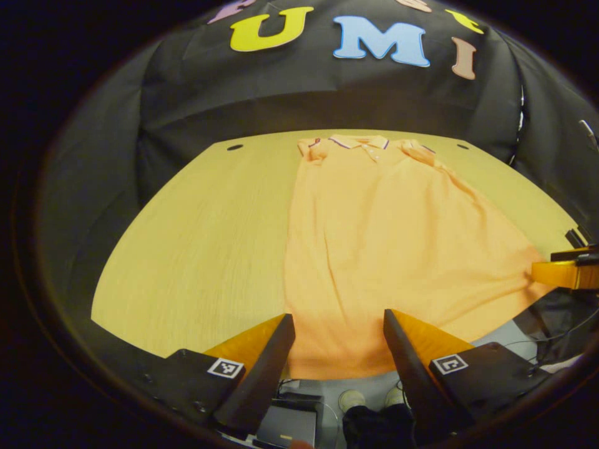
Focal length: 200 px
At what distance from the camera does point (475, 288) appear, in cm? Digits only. 14
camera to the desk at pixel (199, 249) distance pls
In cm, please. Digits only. 25
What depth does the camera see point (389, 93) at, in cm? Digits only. 56
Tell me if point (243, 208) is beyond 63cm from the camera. no
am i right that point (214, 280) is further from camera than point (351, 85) no
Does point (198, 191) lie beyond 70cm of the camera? no
